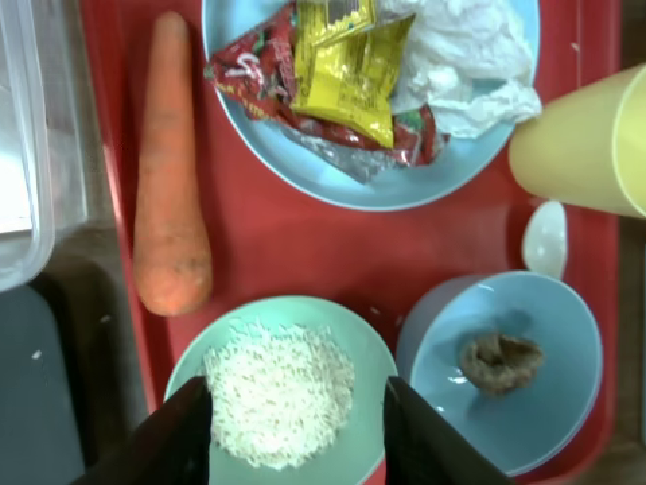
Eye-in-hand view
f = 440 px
- farther from viewpoint the spot at (186, 443) vs the spot at (136, 399): The spot at (136, 399).
- the spot at (425, 322) z-depth: 9.4 inches.
- the spot at (205, 115) range from camera: 9.1 inches.
- estimated depth of the spot at (471, 218): 10.9 inches.
